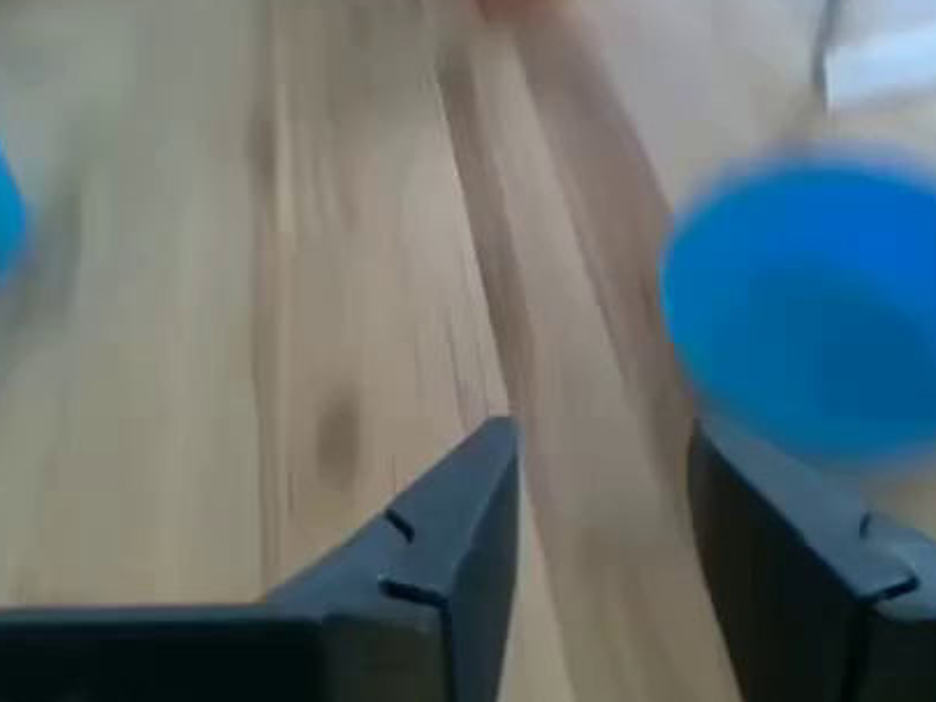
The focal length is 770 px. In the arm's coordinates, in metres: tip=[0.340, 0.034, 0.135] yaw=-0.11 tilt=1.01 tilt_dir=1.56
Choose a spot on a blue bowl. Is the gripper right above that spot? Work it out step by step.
Blue bowl: pixel (851, 316)
Going straight down, the gripper lands at: (659, 687)
Offset right in the image ≈ 0.083 m
Offset up in the image ≈ 0.128 m
Image right, in the arm's axes = (cos(yaw), sin(yaw)) = (cos(-0.11), sin(-0.11)) = (0.994, -0.110)
Image up, in the arm's axes = (-sin(yaw), cos(yaw)) = (0.110, 0.994)
Move = offset right × image right + offset up × image up = 0.083 × (0.994, -0.110) + 0.128 × (0.110, 0.994) = (0.097, 0.118) m
Target = tip + move = (0.340, 0.034) + (0.097, 0.118) = (0.437, 0.152) m
Length of the move = √(0.097² + 0.118²) = 0.153 m
Lined up (within 0.02 m)? 0.153 ≥ 0.02, so no
